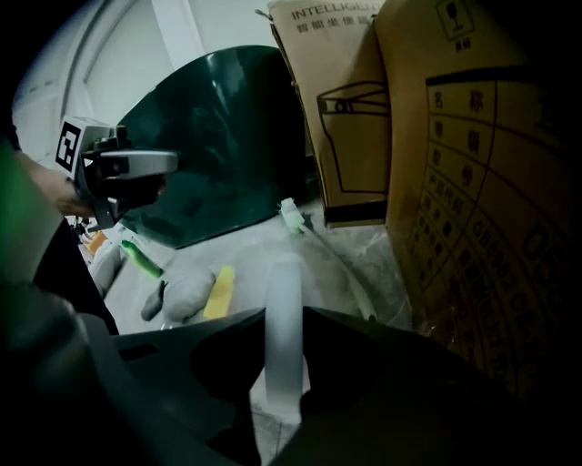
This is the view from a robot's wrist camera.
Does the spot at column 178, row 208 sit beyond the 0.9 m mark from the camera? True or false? false
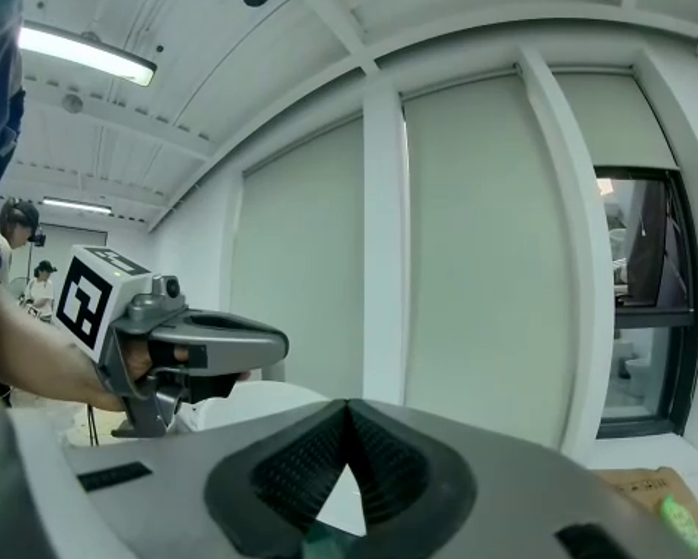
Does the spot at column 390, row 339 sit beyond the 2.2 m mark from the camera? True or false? false
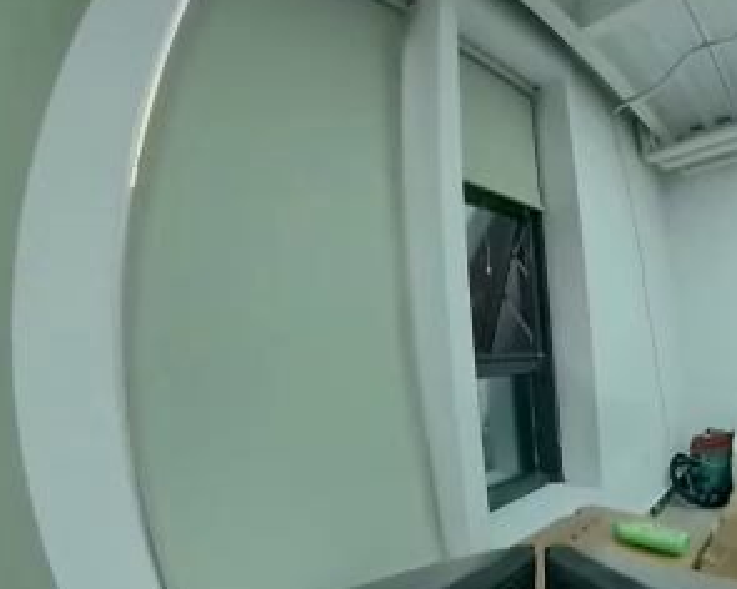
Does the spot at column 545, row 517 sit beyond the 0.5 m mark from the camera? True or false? true
